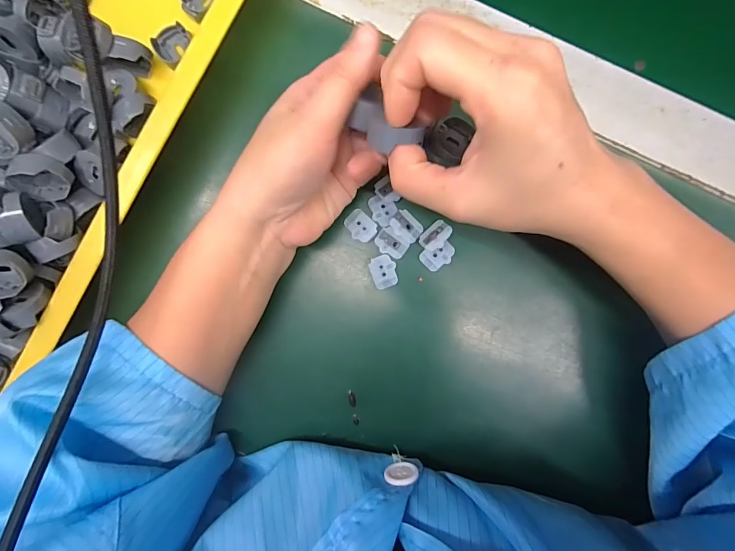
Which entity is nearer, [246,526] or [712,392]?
[712,392]

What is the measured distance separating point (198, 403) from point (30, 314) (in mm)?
113

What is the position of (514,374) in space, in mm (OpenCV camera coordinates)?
(101, 67, 262)

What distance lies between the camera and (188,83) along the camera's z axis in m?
0.23

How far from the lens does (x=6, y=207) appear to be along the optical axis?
0.701 ft

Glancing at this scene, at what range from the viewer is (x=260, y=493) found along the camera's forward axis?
0.23m

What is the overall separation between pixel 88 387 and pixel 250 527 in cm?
11.2

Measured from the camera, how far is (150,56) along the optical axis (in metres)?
0.26

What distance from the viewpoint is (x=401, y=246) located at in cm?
25.9

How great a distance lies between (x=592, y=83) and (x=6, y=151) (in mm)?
356

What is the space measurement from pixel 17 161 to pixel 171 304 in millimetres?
117

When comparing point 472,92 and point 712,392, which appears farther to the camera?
point 712,392

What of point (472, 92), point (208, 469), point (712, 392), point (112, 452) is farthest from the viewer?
point (208, 469)

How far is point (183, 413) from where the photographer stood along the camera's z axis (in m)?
0.22

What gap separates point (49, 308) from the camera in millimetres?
242

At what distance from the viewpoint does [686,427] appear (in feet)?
0.65

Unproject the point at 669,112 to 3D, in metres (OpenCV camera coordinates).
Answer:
(0.203, -0.110, 0.252)

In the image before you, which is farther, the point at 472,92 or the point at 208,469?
the point at 208,469

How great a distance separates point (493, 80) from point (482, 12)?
0.17m

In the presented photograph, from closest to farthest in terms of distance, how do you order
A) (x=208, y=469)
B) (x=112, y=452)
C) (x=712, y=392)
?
(x=712, y=392) < (x=112, y=452) < (x=208, y=469)

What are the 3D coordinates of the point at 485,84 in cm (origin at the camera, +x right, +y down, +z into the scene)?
(4.2, -6.8, 13.6)

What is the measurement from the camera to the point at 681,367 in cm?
19.9

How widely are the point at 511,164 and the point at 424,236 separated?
110 mm
